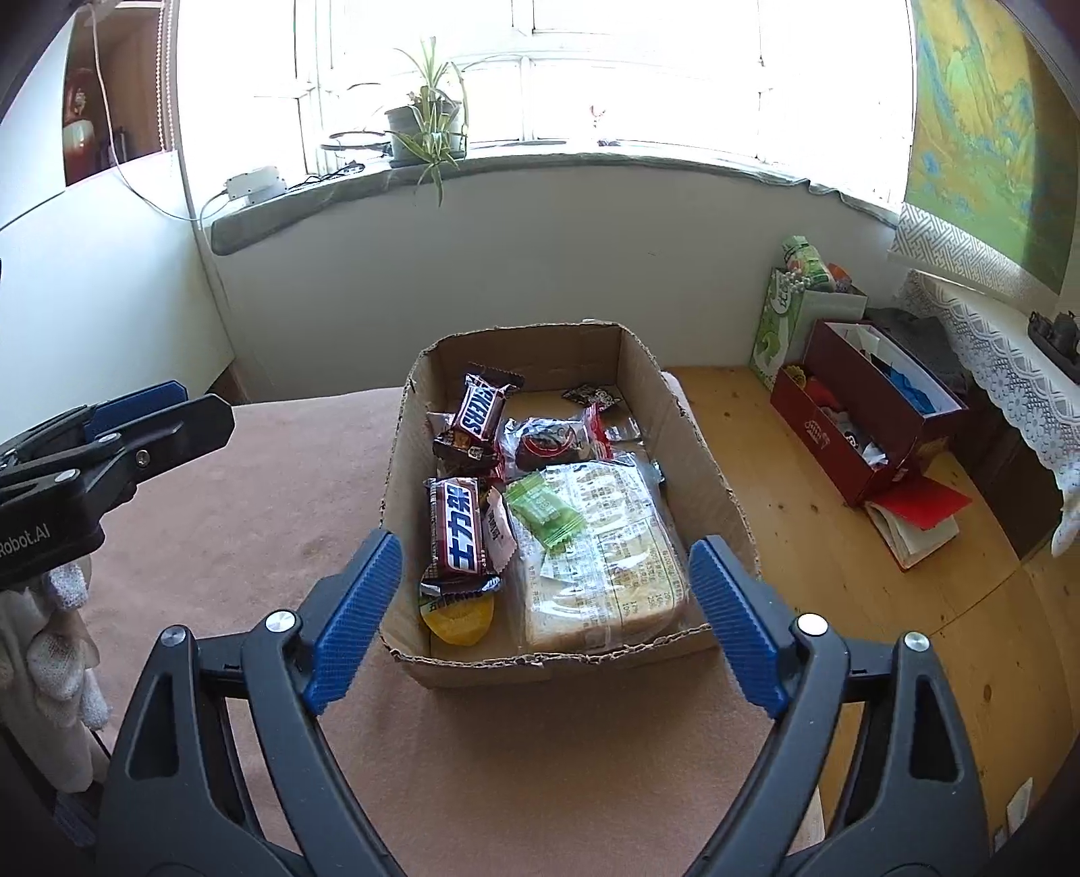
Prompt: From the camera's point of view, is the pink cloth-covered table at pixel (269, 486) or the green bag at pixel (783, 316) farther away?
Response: I think the green bag.

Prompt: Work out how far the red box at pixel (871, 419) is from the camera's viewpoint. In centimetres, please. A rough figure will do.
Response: Its depth is about 53 centimetres.

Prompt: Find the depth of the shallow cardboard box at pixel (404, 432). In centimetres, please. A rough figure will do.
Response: 25 centimetres, roughly.

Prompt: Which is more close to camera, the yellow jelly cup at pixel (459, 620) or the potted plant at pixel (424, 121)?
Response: The yellow jelly cup is closer to the camera.

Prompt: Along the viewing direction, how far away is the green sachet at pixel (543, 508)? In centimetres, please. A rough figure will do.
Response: Somewhere near 22 centimetres.

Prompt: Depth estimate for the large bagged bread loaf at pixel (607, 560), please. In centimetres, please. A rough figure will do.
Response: Around 19 centimetres.

